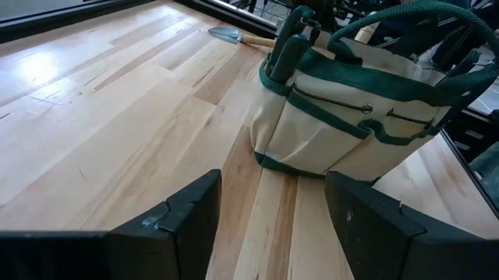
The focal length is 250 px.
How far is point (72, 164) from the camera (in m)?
0.232
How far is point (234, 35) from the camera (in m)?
0.596
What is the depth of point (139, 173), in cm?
24.7
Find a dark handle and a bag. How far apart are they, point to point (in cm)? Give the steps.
Dark handle: pixel (288, 47), depth ≈ 20.9 cm
Bag: pixel (352, 117), depth ≈ 23.4 cm
Difference in the image plane ≈ 8.4 cm
Depth difference = 23.4 − 20.9 = 2.5 cm
Total distance = √(difference in the image plane² + depth difference²) = √(8.4² + 2.5²) = 8.8 cm
